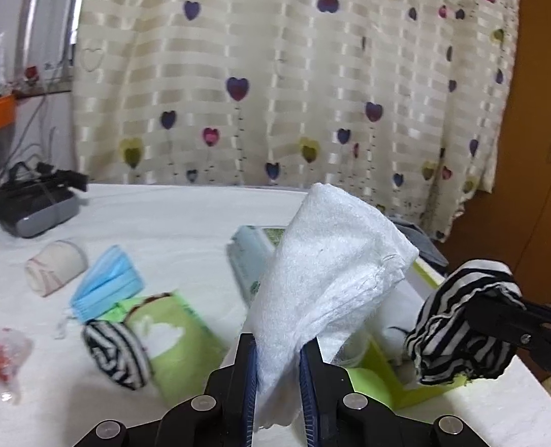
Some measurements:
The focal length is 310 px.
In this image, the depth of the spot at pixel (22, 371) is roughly 19 cm.
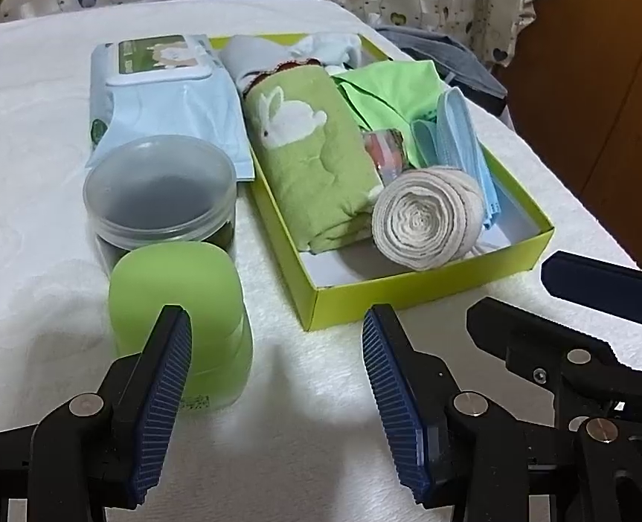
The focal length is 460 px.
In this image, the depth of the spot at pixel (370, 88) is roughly 29 cm.
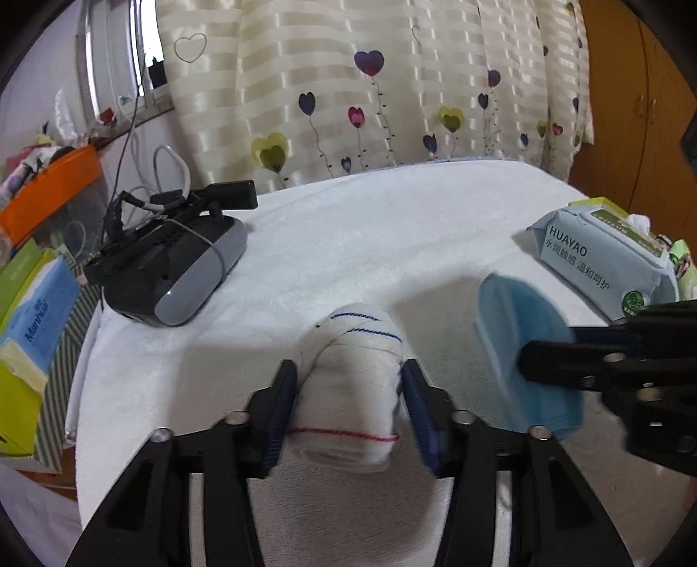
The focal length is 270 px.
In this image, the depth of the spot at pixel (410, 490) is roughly 10 cm.
